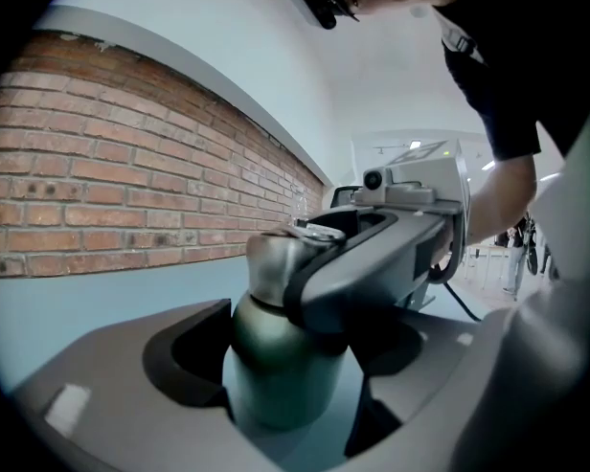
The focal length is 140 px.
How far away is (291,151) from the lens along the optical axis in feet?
2.82

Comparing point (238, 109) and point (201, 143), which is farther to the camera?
point (238, 109)

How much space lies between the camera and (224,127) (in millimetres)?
473

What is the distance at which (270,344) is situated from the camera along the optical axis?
0.08 metres

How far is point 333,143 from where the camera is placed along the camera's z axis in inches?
56.98

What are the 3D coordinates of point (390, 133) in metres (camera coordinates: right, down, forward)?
(1.122, -1.185, 1.315)

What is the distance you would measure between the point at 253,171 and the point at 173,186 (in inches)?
14.85

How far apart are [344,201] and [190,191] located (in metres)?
0.83

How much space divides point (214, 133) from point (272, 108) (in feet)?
0.96

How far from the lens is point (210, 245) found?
19.05 inches

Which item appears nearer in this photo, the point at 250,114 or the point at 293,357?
the point at 293,357

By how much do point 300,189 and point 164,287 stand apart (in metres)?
0.58

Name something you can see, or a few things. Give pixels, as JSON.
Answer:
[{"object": "steel bottle", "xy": [273, 370]}]

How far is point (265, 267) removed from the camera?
0.08 meters

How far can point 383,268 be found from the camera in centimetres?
4.4

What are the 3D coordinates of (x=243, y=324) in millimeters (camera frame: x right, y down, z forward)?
(-34, 60, 87)

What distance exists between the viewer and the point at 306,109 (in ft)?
2.75

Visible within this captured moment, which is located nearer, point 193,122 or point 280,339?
point 280,339
